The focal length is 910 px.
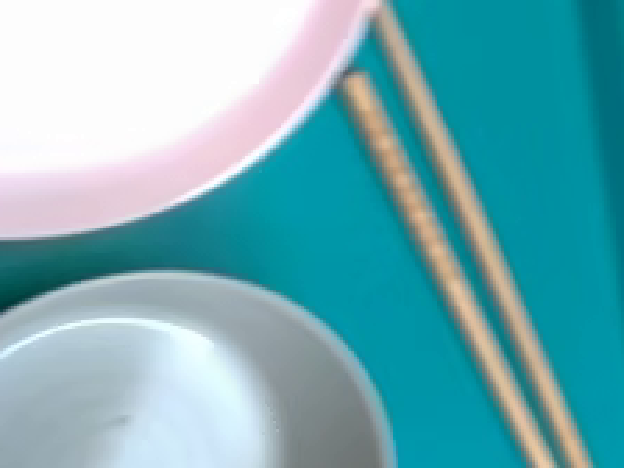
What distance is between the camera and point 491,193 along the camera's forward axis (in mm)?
296

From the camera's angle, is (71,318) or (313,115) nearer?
(71,318)

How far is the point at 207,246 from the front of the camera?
0.852 feet

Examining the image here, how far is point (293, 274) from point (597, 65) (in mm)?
134

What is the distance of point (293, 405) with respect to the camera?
251mm

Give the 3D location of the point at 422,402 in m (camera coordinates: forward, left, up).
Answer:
(0.288, -0.035, -0.054)

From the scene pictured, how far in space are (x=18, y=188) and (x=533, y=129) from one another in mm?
161

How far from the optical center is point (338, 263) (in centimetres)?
27.5

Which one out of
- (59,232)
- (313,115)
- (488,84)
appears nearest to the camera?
(59,232)

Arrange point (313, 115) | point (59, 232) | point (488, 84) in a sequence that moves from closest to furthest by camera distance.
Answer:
point (59, 232) < point (313, 115) < point (488, 84)

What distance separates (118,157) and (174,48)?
0.103ft

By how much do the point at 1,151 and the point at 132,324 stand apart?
50 mm

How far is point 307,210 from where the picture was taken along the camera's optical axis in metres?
0.271

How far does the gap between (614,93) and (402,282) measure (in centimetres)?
10.7

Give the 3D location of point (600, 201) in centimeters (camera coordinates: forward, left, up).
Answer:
(31.7, -10.4, 1.2)

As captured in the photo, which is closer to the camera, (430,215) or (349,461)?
(349,461)

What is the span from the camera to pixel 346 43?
0.251m

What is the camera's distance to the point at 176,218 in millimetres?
255

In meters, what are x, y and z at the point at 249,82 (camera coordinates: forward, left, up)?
(0.251, 0.015, 0.040)

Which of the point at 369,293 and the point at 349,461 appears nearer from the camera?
the point at 349,461

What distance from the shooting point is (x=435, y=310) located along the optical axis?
0.289 m

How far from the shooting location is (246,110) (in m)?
0.248
